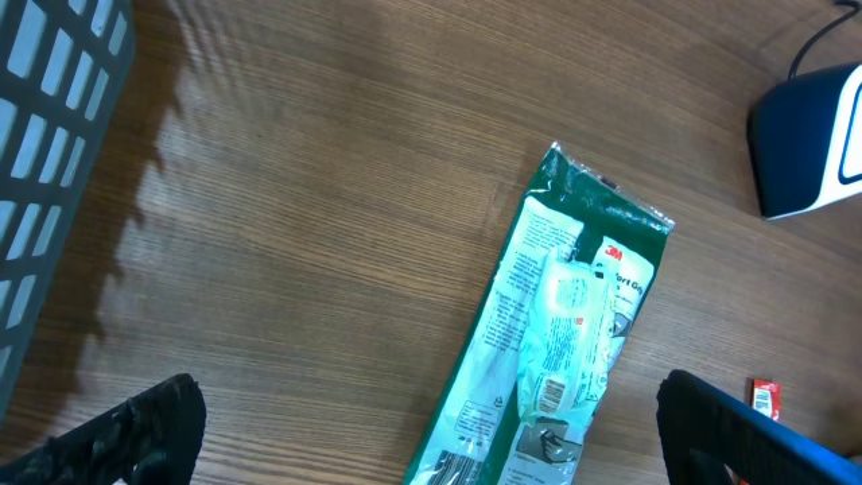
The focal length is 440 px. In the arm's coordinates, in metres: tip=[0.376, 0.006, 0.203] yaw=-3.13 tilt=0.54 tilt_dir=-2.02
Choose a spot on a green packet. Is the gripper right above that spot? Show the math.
Green packet: at (579, 214)
Spot straight below the gripper: (350, 297)
Error right in the image ≈ 0.173 m
Error up in the image ≈ 0.062 m
Image right, in the arm's axes = (cos(yaw), sin(yaw)) = (cos(-3.13), sin(-3.13)) = (-1.000, -0.012)
Image up, in the arm's axes = (-sin(yaw), cos(yaw)) = (0.012, -1.000)
Move = error right × image right + error up × image up = 0.173 × (-1.000, -0.012) + 0.062 × (0.012, -1.000) = (-0.172, -0.064) m
Target = tip + move = (0.376, 0.006) + (-0.172, -0.064) = (0.204, -0.058) m
Distance to move = √((-0.172)² + (-0.064)²) = 0.184 m
Lined up (within 0.02 m)? 0.184 ≥ 0.02, so no
